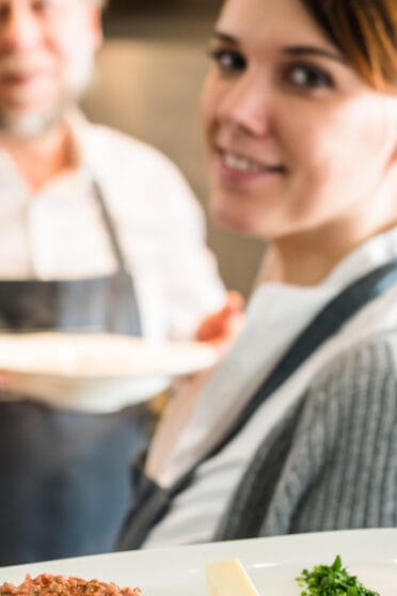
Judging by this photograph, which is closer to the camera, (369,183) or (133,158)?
(369,183)

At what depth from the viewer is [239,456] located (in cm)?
109

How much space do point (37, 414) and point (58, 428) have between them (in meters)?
0.05

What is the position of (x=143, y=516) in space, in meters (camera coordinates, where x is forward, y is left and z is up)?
(1.14, 0.06, -0.23)

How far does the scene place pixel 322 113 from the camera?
1.11 meters

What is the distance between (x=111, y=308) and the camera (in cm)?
221

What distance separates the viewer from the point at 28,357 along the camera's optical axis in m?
1.65

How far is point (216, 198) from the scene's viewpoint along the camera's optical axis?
118cm

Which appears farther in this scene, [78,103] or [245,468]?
[78,103]

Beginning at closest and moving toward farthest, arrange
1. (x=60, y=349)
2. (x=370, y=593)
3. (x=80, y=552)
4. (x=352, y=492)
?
(x=370, y=593)
(x=352, y=492)
(x=60, y=349)
(x=80, y=552)

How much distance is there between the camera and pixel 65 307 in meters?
2.15

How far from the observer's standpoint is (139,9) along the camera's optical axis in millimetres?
2946

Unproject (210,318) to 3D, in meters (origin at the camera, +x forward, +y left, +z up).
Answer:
(1.71, -0.02, -0.03)

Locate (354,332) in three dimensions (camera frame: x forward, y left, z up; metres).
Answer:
(1.08, -0.15, -0.03)

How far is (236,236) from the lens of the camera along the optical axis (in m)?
3.08

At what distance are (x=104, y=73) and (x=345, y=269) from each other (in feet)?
6.67

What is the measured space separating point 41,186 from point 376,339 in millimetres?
1403

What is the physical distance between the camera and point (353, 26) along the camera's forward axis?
3.60 ft

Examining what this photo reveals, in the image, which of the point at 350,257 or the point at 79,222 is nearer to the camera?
the point at 350,257

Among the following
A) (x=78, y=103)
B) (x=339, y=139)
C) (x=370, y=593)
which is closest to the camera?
(x=370, y=593)

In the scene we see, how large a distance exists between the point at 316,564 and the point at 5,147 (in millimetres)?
1682

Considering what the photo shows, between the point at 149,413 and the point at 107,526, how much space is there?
0.24 metres

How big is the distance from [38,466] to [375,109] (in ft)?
4.01
